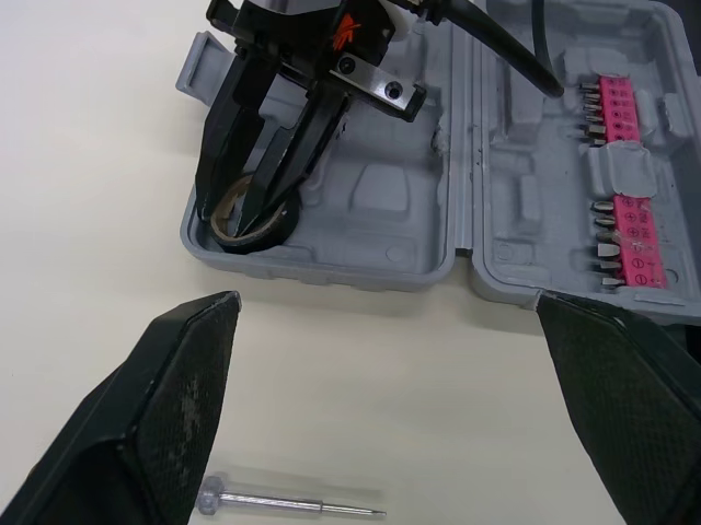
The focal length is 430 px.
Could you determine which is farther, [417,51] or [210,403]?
[417,51]

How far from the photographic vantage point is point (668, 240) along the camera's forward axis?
203 mm

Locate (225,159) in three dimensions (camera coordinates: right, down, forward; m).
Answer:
(-0.055, -0.046, 0.185)

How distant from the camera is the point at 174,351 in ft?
0.22

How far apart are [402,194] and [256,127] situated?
2.95 inches

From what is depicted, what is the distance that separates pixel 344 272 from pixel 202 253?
2.46 inches

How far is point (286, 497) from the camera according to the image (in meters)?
0.17

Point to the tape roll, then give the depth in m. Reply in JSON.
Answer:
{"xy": [264, 236], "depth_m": 0.189}

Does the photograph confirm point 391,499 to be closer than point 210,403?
No

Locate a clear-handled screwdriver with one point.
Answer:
(290,501)

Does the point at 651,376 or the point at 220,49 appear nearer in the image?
the point at 651,376

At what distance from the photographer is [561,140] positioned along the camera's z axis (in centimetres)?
22.4

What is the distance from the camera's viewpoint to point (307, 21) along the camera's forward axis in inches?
5.84

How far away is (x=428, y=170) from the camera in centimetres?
21.6

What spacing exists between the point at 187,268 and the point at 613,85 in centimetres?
24.0

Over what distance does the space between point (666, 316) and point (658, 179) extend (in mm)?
80

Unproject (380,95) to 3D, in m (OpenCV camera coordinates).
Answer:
(0.010, -0.061, 0.155)

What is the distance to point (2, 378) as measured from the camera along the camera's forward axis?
0.19 metres

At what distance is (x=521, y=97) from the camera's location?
0.23 metres
